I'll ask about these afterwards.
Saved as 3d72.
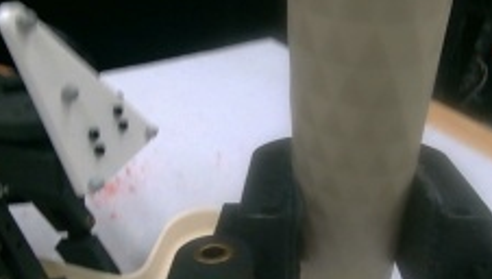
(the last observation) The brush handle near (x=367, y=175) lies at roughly 7.8 cm from the camera.
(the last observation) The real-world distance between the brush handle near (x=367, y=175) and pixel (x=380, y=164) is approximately 0.3 cm.
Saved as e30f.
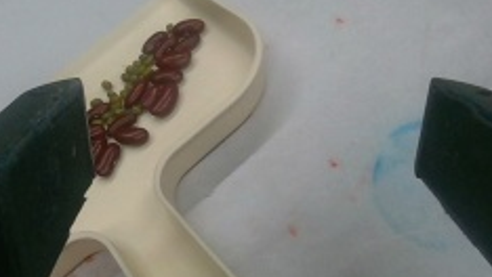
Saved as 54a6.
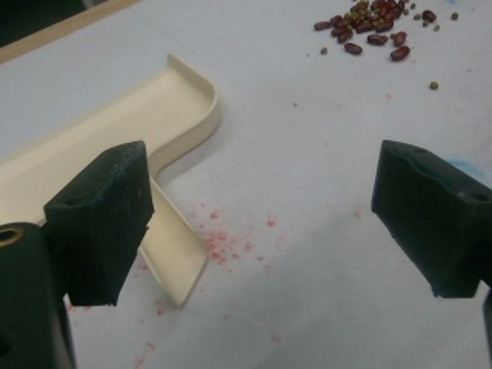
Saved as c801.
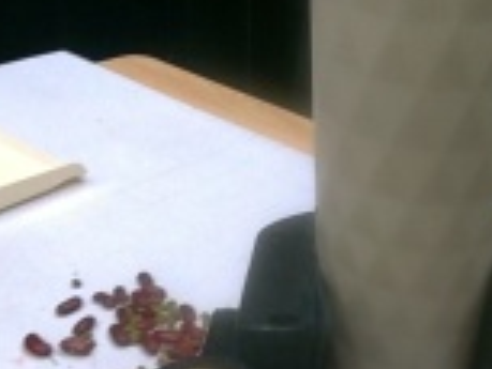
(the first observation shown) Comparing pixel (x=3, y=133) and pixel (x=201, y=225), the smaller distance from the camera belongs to pixel (x=3, y=133).
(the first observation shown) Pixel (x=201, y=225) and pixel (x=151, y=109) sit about 18.3 cm from each other.
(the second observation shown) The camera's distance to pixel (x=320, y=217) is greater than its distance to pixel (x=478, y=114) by 7.0 cm.
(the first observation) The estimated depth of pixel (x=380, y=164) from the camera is 7.7 cm.
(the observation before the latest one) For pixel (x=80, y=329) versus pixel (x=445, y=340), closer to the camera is pixel (x=445, y=340).
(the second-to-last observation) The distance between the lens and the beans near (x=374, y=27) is 27.9 cm.
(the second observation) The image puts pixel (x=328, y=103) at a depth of 18.3 cm.
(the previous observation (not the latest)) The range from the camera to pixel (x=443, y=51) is 24.7 cm.
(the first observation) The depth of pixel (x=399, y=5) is 6.2 cm.
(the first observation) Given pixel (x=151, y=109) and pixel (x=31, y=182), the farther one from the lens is pixel (x=151, y=109).
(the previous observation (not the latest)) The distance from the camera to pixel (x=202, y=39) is 31.5 cm.
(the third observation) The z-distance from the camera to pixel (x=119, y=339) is 15.5 cm.
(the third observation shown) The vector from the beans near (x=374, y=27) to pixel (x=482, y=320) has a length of 23.6 cm.
